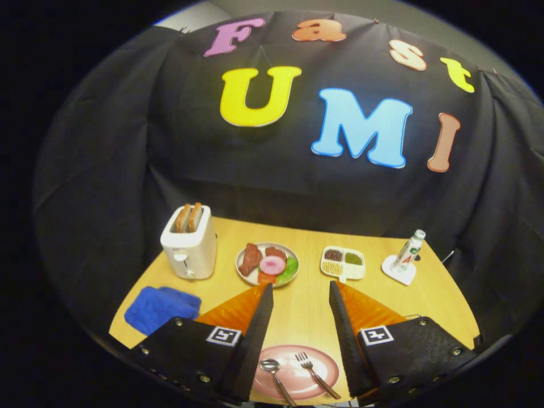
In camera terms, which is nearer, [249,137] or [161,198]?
[249,137]

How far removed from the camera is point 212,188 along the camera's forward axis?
0.823 metres

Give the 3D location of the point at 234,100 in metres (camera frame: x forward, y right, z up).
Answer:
(0.611, -0.166, 0.458)

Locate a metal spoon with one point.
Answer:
[272, 372]

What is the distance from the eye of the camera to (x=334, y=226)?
0.798 metres

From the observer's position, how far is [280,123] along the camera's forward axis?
0.630 m

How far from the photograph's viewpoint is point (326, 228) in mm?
811

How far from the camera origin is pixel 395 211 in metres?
0.698

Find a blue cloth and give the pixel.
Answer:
[161,306]

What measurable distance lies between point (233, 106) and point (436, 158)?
0.867m

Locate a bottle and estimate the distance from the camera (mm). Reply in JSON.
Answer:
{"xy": [409, 251], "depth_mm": 486}

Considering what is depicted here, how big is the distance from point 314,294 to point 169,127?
0.975 metres

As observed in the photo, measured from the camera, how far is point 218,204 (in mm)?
858

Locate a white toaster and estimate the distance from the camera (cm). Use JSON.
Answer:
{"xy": [189, 245], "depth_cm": 44.0}

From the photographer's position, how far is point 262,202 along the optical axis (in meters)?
0.806

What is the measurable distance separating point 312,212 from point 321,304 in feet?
1.470

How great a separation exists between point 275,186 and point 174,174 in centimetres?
51.6

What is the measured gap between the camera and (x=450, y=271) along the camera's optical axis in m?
0.634

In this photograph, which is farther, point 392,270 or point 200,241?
point 392,270

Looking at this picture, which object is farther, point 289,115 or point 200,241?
point 289,115

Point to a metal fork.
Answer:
(314, 372)

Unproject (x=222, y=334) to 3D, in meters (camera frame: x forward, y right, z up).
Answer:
(0.063, -0.027, -0.067)
